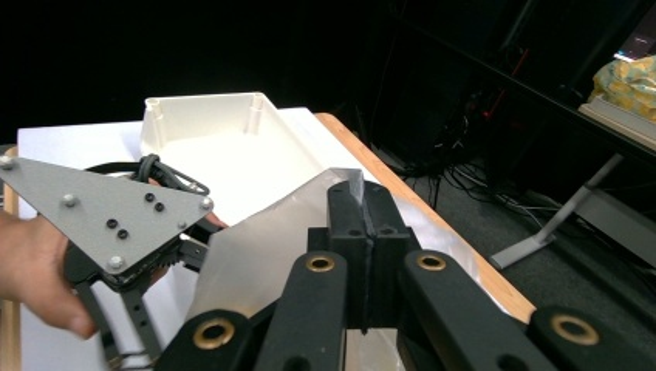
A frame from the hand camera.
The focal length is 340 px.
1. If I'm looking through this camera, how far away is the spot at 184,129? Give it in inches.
It's roughly 22.1 in from the lens.
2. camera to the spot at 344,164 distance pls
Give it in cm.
Roughly 63.8 cm from the viewpoint.
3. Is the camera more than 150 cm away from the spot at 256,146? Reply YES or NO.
NO
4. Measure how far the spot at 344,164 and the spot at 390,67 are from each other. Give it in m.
I get 1.174 m.
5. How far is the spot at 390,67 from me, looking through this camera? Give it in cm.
It's roughly 164.3 cm from the lens.
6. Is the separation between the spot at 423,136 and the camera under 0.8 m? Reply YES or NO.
NO
